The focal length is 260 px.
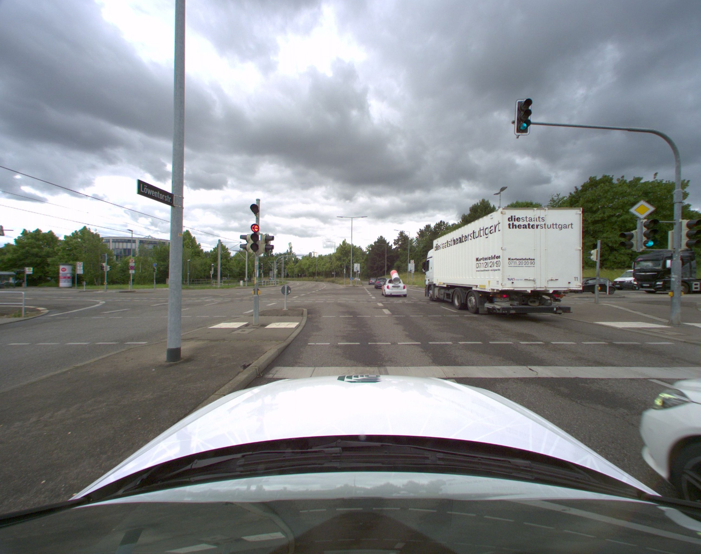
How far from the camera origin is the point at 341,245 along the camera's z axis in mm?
62954

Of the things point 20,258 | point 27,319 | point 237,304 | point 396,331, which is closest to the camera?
point 396,331

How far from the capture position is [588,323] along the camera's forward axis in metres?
8.31

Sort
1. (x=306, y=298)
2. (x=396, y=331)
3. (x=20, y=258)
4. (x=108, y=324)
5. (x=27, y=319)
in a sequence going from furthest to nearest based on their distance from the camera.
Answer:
(x=20, y=258), (x=306, y=298), (x=27, y=319), (x=108, y=324), (x=396, y=331)

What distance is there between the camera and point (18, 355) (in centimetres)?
531

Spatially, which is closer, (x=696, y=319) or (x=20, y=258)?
(x=696, y=319)

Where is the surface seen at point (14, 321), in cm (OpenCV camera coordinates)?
(-1244, 165, 957)

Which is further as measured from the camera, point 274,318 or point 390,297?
point 390,297

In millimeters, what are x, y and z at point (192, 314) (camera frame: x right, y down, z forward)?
(-6970, 1625, 11189)

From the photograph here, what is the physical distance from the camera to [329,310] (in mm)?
11658

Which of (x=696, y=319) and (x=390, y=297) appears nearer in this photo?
(x=696, y=319)

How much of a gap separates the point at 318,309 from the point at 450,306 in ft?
21.6

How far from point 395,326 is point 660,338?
630cm

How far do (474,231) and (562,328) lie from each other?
4.44 metres

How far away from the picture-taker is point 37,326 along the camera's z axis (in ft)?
28.3

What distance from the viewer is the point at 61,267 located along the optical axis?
44.3 metres

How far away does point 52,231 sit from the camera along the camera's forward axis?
56.4 metres

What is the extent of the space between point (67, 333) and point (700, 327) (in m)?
17.9

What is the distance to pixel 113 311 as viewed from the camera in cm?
1270

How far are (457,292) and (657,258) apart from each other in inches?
896

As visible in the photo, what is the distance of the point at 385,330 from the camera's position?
24.4 ft

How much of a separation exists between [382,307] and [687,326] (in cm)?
986

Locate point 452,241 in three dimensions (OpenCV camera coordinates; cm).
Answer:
(466, -162, 1266)
